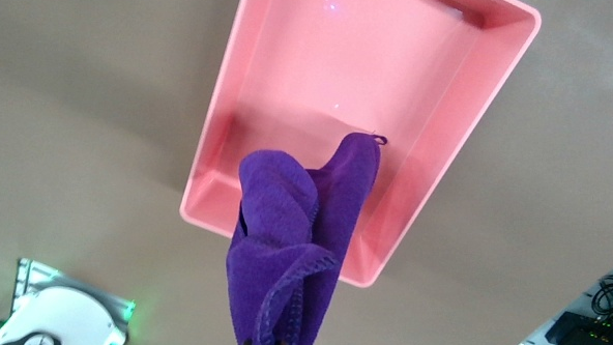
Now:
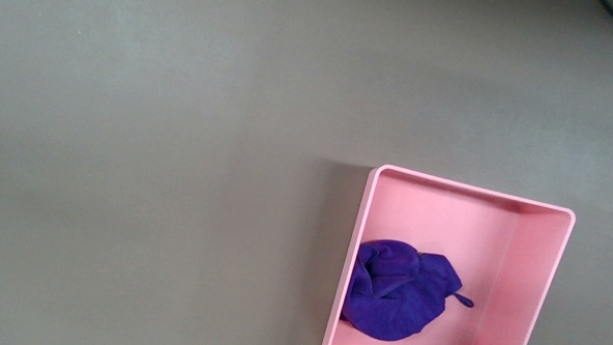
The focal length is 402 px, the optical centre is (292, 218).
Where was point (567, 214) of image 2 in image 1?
[533, 19]
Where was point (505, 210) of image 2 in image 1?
[466, 23]
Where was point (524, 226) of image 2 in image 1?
[482, 47]
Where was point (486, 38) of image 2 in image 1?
out of view
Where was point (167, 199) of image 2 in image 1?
out of view
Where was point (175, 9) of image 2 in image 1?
out of view
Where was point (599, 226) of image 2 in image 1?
[579, 66]
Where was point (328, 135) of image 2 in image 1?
out of view
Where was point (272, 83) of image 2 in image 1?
out of view
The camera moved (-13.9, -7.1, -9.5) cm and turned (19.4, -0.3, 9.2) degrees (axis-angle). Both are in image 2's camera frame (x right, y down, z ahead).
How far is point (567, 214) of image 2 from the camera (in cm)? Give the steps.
Same point in image 1: (533, 19)
Lens distortion: small
With the camera's turn undone = (533, 19) rotated by (-19.4, 0.3, -9.2) degrees = (488, 137)
Parallax in x = 488 - 567 = -79 px
Pixels from centre = 488 - 292 = 196 px
Depth = (focal length × move right - pixels from centre × move ahead) / parallax = (402 × (-13.9) - 196 × (-9.5)) / (-79) = (-5587.8 - (-1862)) / (-79) = -3725.8 / (-79) = 47.2 cm
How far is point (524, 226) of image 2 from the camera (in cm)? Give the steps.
Same point in image 1: (482, 47)
Lens distortion: small
With the camera's turn undone = (482, 47) rotated by (-19.4, 0.3, -9.2) degrees = (451, 167)
Parallax in x = 451 - 524 = -73 px
Pixels from centre = 451 - 292 = 159 px
Depth = (focal length × move right - pixels from centre × move ahead) / parallax = (402 × (-13.9) - 159 × (-9.5)) / (-73) = (-5587.8 - (-1510.5)) / (-73) = -4077.3 / (-73) = 55.9 cm
